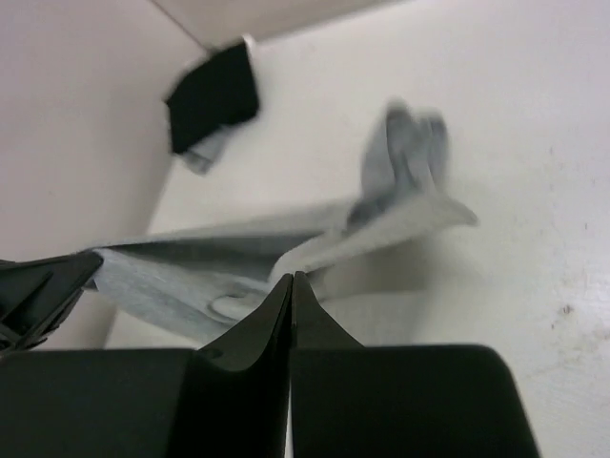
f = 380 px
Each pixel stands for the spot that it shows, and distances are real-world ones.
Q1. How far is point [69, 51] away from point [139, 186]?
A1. About 28.0 cm apart.

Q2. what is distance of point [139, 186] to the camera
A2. It's about 81.9 cm away.

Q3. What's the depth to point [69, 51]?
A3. The depth is 68.9 cm.

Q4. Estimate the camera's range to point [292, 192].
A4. Maybe 56.5 cm.

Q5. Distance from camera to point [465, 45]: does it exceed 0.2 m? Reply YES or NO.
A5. YES.

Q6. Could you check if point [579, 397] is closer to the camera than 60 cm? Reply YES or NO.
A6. YES.

